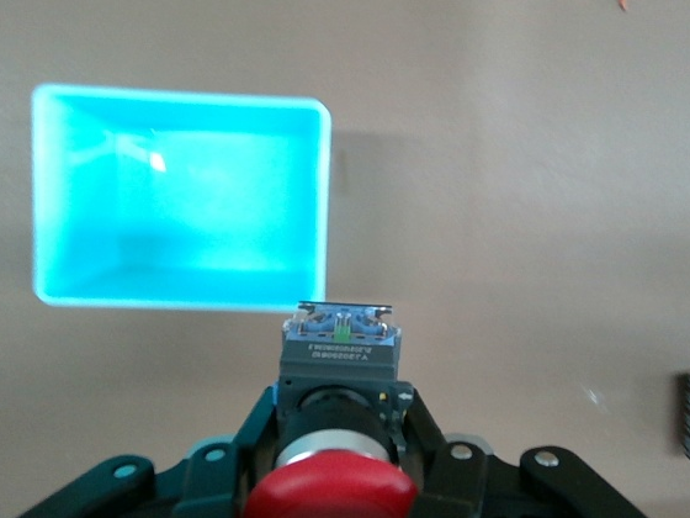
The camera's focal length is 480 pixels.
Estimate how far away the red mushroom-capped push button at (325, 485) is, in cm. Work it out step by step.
Real span ≈ 3.2 cm
Edges: (256, 485), (415, 485)
Apparent span = 415 − 256 = 159 px
Depth = focal length × real span ÷ apparent span = 480 × 3.2 ÷ 159 = 9.7 cm
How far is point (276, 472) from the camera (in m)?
0.10
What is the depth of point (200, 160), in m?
0.31
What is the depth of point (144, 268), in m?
0.30
